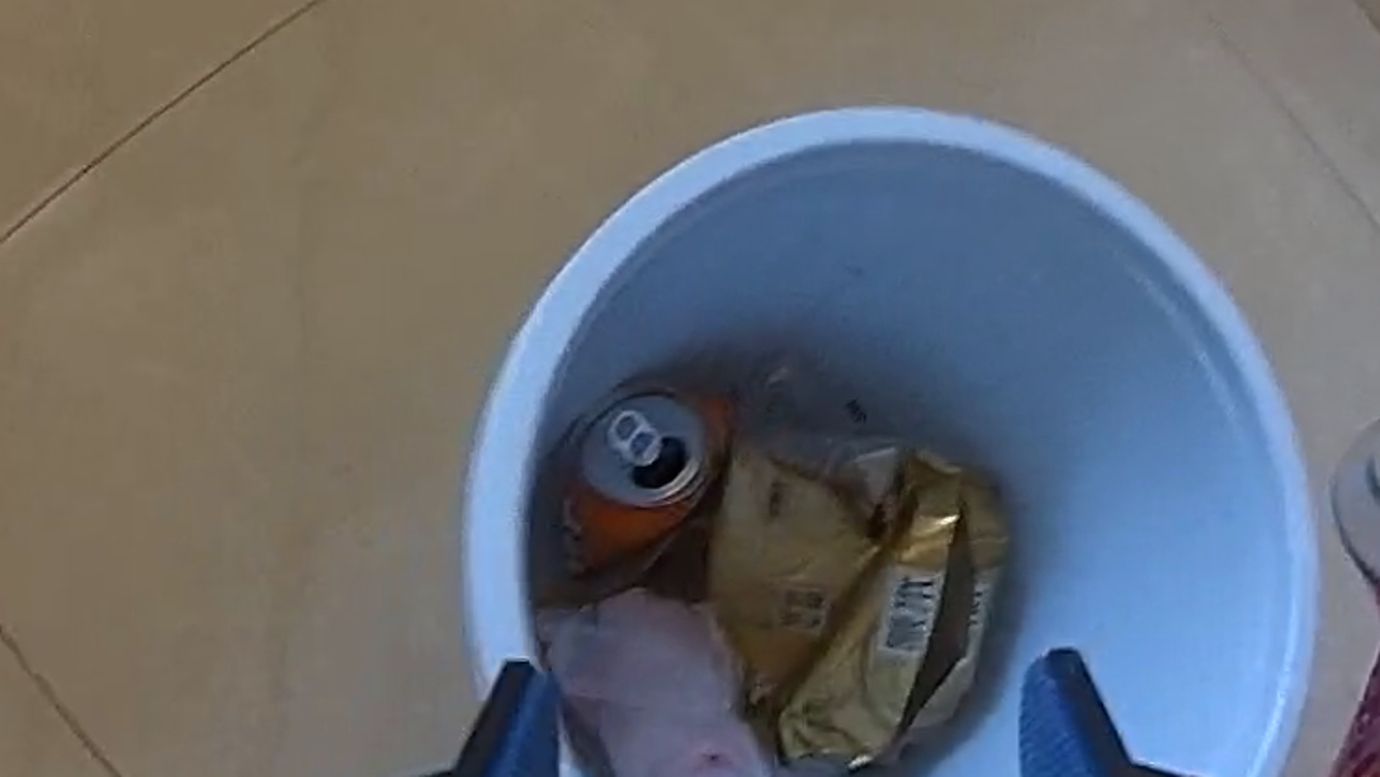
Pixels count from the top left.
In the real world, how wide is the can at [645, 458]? The width across the can at [645, 458] works out to 5.1 centimetres.
